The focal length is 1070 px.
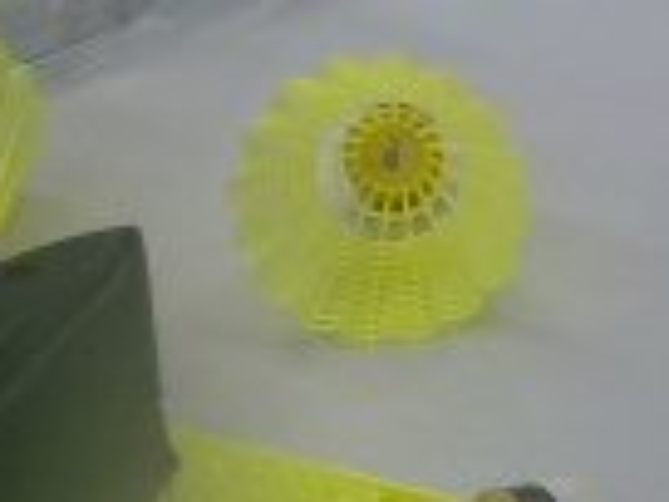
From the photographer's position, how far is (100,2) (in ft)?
1.515

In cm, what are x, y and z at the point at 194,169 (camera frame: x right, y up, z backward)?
(-3.9, 2.4, -32.9)

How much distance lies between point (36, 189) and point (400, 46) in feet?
0.464

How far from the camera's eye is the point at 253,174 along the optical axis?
0.813 feet

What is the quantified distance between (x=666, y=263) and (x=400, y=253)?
0.066 meters

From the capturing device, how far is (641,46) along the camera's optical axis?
37.6cm

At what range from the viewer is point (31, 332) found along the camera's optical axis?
7.7 cm

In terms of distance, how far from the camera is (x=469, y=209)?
0.245m

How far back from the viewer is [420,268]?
0.815ft

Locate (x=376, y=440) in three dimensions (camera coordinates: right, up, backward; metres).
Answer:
(0.009, -0.037, -0.216)

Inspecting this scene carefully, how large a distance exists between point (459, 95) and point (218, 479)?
12.8cm

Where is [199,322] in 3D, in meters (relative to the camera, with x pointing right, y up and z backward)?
(-0.029, -0.016, -0.260)

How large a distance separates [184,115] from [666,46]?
171mm

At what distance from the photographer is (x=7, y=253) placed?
30.3cm

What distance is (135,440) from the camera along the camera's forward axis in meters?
0.091

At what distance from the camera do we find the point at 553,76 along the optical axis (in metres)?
0.362

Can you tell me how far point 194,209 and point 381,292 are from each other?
0.081 m
